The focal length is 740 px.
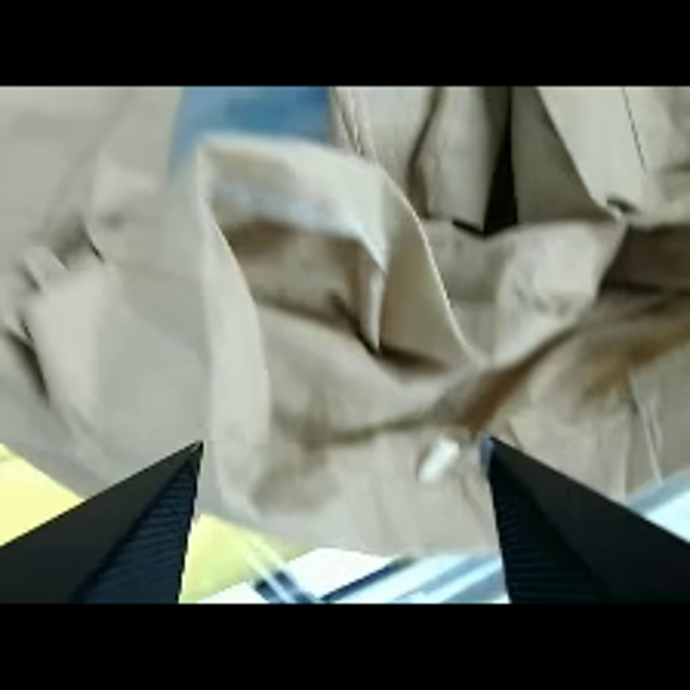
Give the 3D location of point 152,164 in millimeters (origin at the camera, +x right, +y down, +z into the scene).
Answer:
(-73, -83, 319)

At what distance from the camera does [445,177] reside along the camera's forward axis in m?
0.36

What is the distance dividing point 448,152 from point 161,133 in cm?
13.8

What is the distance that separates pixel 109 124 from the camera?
1.014ft

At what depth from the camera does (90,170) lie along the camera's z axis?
308 millimetres

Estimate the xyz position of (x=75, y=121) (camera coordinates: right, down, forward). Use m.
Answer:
(-0.101, -0.097, 0.303)

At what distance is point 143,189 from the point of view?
31.6 centimetres

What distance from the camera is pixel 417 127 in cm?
36.4

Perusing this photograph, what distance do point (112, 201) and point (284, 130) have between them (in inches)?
3.47

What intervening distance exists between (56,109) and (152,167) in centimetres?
4.4

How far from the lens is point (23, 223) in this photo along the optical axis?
0.30m

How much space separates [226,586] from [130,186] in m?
0.19

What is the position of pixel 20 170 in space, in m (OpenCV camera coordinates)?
(-0.122, -0.075, 0.299)

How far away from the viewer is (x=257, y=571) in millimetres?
354

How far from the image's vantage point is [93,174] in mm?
309

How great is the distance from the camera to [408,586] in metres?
0.39
